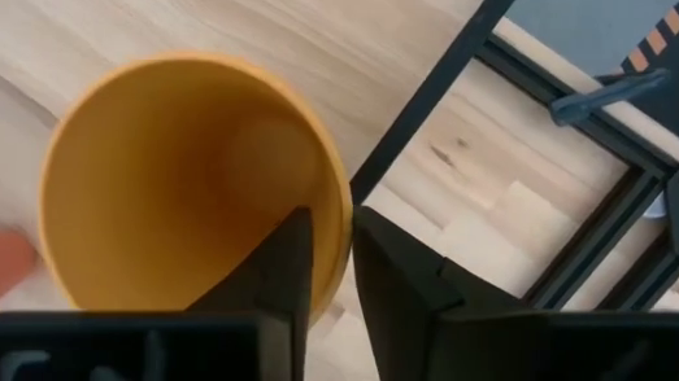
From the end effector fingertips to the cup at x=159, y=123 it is 6.9 centimeters.
